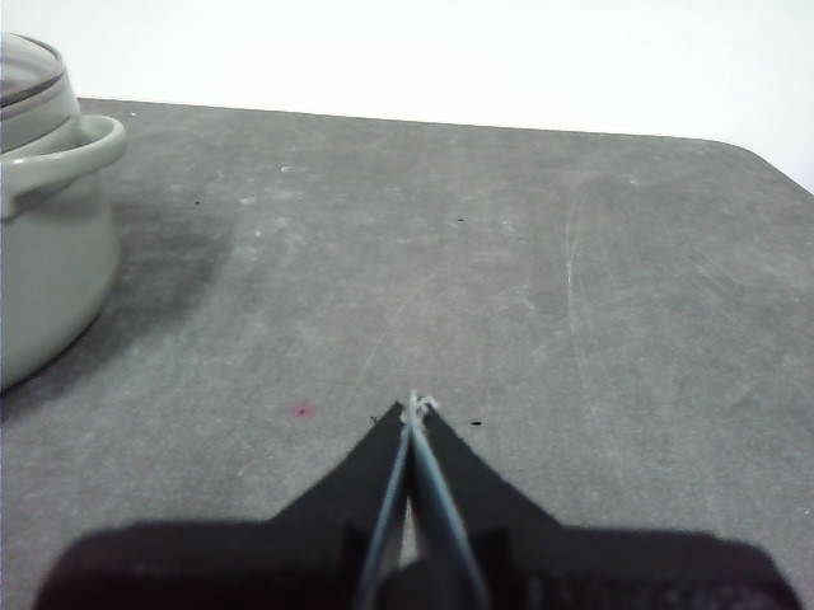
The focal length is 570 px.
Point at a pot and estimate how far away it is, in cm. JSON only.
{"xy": [45, 229], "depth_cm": 26.0}
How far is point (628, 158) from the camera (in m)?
0.656
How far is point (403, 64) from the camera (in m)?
0.682
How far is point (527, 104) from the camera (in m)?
0.699
